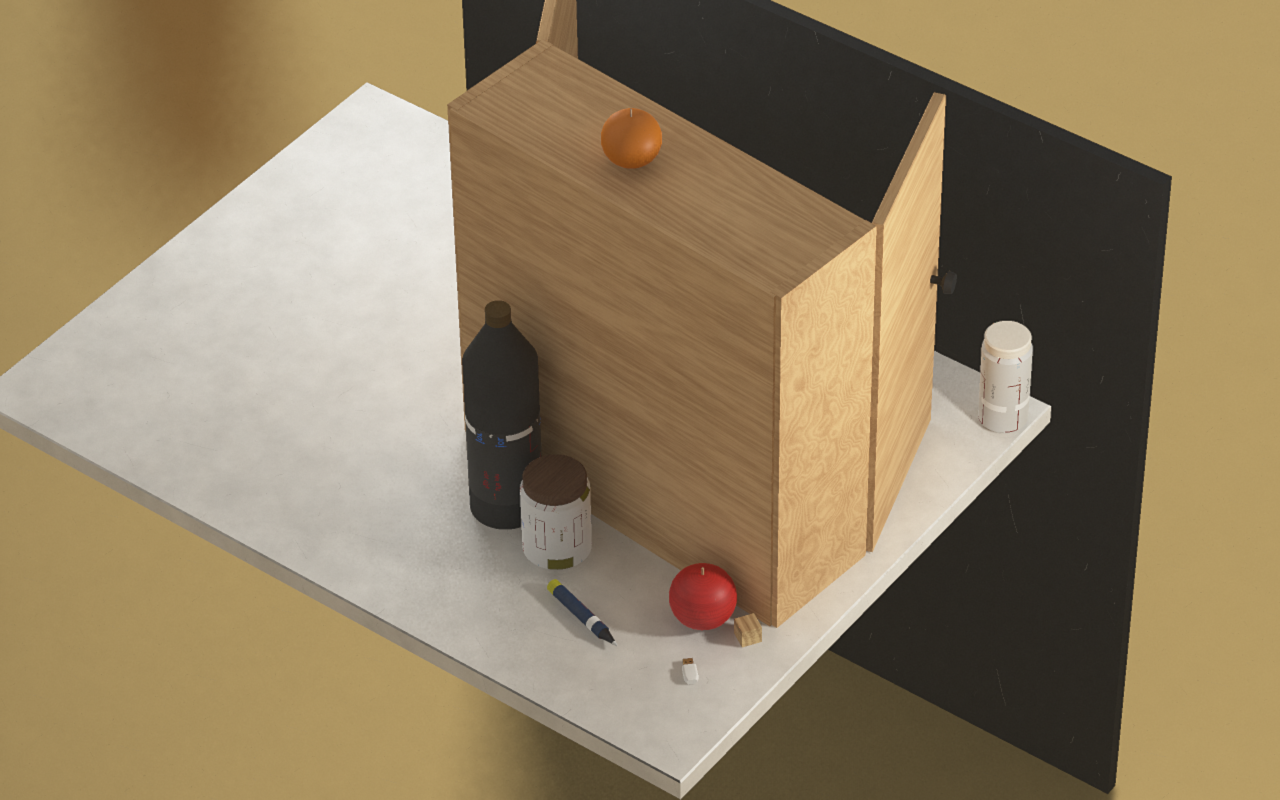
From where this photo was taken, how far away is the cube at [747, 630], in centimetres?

499 cm

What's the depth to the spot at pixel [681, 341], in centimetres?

485 cm

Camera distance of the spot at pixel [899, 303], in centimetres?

495 cm

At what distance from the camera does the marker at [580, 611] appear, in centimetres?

503 cm

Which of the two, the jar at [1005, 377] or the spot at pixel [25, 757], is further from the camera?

the spot at pixel [25, 757]

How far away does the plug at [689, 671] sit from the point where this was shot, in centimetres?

497 cm

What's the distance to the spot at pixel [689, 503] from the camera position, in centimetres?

501 cm

